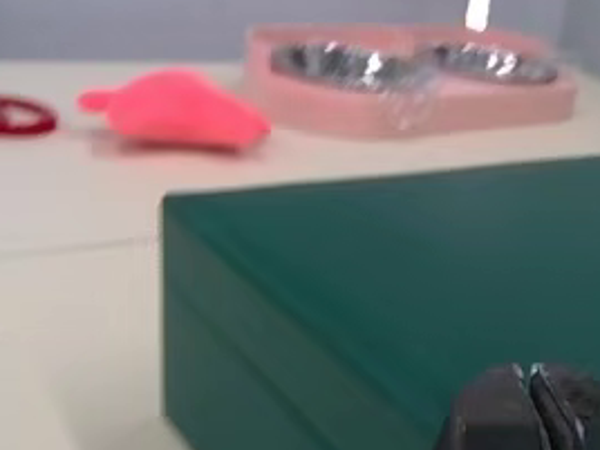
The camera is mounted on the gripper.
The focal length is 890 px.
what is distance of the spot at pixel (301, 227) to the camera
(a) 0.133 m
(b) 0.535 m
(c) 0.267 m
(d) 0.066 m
(c) 0.267 m

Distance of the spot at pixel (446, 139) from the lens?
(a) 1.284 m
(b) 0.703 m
(b) 0.703 m

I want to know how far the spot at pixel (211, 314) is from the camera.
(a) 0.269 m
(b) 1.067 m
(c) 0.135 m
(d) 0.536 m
(a) 0.269 m

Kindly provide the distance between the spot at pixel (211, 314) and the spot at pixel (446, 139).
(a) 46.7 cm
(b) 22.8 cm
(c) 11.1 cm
(a) 46.7 cm

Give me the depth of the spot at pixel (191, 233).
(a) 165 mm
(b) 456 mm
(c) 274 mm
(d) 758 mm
(c) 274 mm

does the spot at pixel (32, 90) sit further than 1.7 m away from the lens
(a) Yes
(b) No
(b) No

